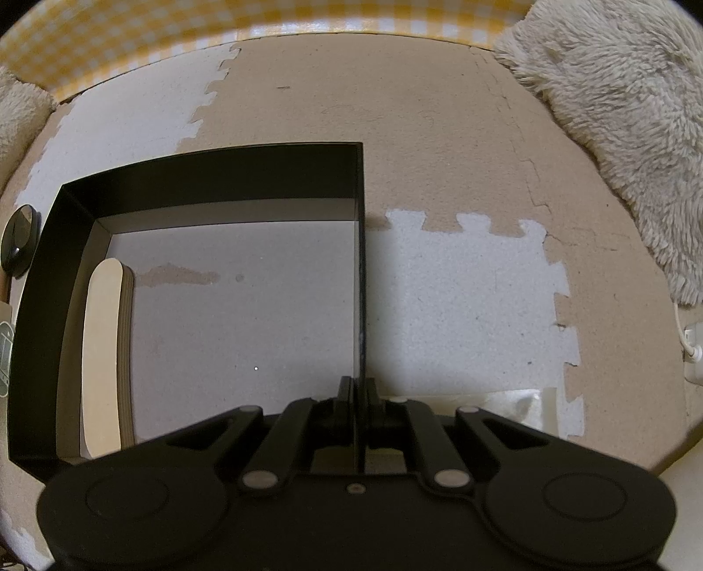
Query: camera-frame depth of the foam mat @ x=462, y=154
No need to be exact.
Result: Approx. 227 millimetres
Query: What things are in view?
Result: A black open box holding a stack of flat wooden sticks, foam mats, fluffy pale fabric, a yellow checked cloth and a black gripper.
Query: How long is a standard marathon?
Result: About 42.2 kilometres
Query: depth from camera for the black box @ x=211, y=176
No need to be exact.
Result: Approx. 149 millimetres
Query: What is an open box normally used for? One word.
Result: Storage
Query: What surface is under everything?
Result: Beige and white interlocking foam mats
